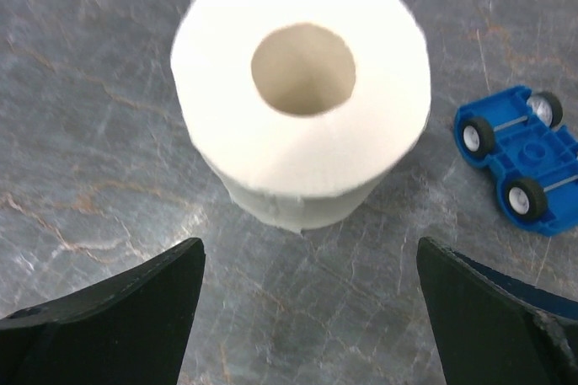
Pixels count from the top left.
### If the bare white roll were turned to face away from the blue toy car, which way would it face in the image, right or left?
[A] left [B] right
A

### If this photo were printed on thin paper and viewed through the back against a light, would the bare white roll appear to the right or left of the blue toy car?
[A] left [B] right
B

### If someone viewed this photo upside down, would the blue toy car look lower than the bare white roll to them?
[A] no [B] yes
A

